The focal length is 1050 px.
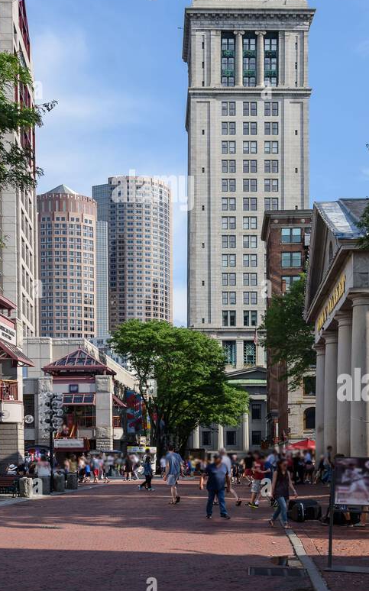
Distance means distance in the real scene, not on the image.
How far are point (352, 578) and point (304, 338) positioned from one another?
5626 centimetres

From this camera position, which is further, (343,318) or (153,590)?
(343,318)

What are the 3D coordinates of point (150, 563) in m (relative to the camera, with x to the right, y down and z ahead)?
(-0.56, 4.42, 17.76)

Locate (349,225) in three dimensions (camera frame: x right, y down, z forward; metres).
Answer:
(6.28, -2.67, 40.25)

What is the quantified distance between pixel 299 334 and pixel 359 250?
116ft

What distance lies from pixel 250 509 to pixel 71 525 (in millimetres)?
8412

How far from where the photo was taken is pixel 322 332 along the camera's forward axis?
53.0m

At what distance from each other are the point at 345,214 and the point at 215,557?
25382 millimetres

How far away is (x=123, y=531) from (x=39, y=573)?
8.25m

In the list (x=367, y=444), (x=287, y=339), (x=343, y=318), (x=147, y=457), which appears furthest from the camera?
(x=287, y=339)

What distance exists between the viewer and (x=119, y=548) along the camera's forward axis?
2025 cm

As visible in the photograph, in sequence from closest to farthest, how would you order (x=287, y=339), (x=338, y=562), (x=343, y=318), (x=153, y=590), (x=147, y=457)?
(x=153, y=590), (x=338, y=562), (x=343, y=318), (x=147, y=457), (x=287, y=339)

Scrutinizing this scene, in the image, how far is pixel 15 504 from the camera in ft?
120

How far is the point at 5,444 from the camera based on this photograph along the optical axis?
2757 inches

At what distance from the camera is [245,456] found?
4740cm

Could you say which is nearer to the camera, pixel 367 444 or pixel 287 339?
pixel 367 444

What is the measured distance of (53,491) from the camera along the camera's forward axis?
46354mm

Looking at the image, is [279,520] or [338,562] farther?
[279,520]

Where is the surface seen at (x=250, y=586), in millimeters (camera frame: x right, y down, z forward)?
(891, 3961, 14687)

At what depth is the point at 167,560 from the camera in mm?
18194

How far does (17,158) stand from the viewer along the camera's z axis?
1960 cm

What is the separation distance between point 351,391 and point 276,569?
2608 cm

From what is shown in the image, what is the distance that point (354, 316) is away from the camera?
38.1m
